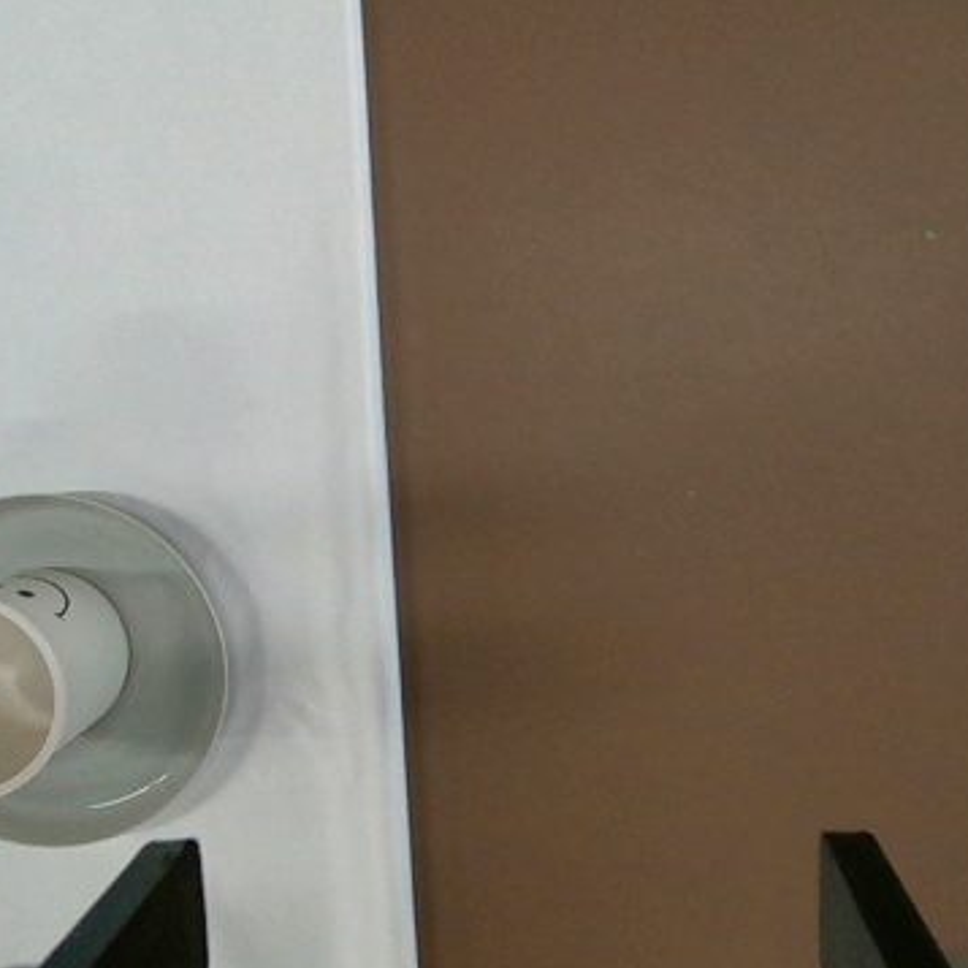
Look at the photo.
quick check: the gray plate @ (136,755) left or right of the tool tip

left

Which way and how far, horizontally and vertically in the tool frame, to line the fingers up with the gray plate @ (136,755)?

0.218 meters to the left, 0.131 meters down

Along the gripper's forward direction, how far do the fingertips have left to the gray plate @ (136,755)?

0.371 meters

